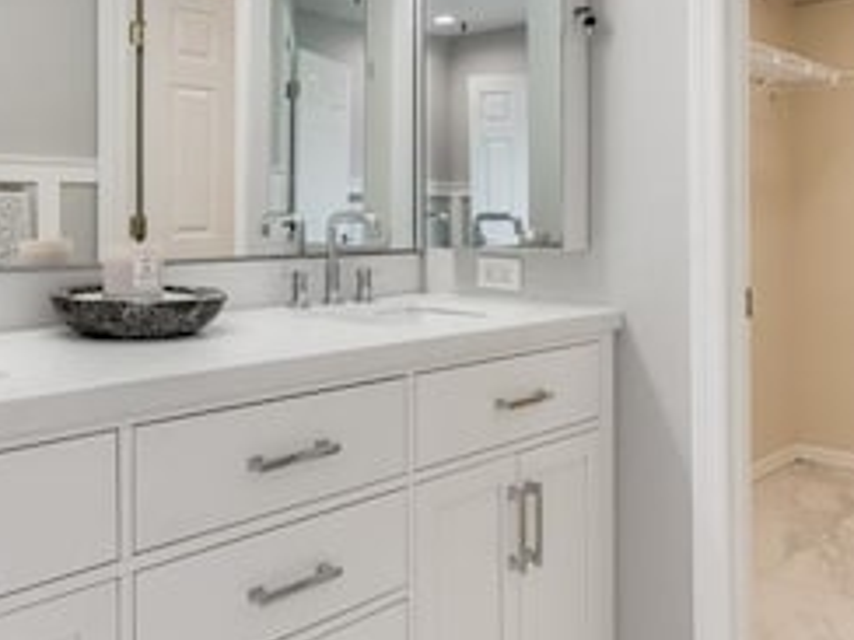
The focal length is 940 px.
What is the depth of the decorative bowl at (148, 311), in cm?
164.0
